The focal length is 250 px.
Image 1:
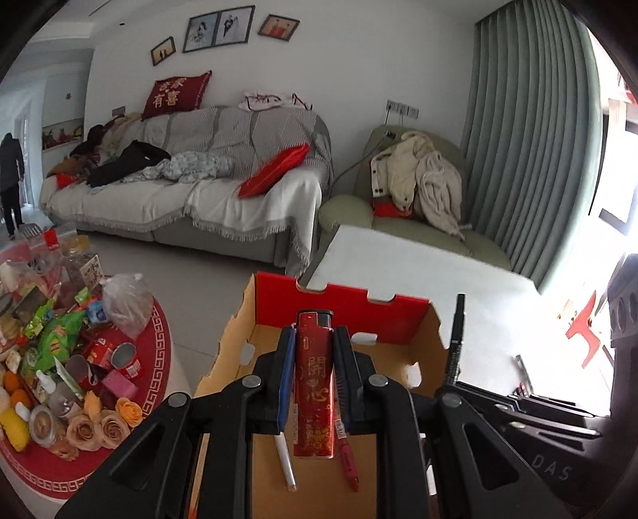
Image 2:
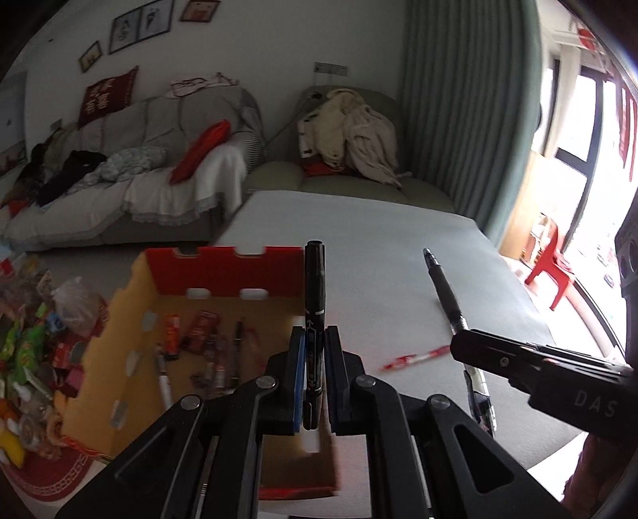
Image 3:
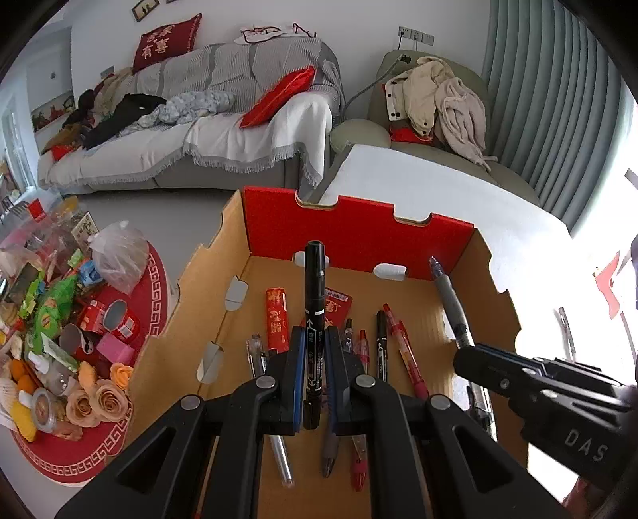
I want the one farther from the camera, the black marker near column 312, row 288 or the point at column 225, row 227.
point at column 225, row 227
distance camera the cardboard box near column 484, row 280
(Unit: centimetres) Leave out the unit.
18.3
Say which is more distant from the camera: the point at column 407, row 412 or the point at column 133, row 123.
point at column 133, row 123
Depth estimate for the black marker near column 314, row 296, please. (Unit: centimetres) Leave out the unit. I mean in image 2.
10.7
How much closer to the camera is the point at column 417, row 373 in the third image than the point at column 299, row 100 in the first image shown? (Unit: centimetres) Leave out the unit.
129.9
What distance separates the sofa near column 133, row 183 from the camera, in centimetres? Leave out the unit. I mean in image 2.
96.7
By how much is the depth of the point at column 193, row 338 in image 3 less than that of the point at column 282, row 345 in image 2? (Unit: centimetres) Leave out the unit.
14.7
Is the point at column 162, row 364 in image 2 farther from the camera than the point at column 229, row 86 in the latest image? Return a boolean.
false
